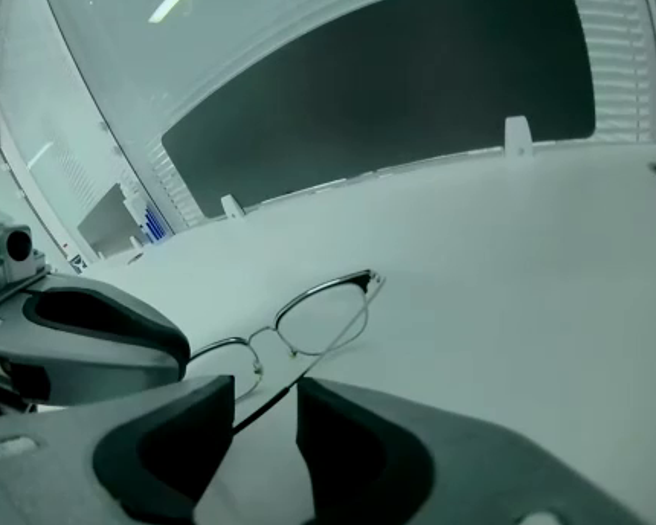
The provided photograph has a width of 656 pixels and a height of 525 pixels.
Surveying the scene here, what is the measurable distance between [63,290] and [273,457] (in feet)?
0.532

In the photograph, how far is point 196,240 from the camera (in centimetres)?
47.3

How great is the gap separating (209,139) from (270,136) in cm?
13.7

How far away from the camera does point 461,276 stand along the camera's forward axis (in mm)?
179

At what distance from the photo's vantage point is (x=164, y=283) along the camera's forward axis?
1.147ft

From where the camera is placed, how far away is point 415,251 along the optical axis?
220 millimetres

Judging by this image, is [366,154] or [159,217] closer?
[366,154]

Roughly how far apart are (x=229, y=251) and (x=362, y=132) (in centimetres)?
28.9

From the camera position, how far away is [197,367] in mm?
180

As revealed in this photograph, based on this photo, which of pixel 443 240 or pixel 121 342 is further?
pixel 443 240

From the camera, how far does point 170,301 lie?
29.3cm

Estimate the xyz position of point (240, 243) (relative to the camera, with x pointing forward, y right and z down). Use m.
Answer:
(0.366, -0.146, -0.032)

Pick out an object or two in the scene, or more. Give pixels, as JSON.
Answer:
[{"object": "glasses", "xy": [321, 316]}]

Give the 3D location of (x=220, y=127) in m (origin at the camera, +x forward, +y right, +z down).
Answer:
(0.366, -0.192, -0.261)

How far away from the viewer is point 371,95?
0.302m

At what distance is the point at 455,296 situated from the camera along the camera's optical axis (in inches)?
6.58

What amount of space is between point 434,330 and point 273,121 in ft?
1.242

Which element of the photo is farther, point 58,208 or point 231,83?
point 58,208
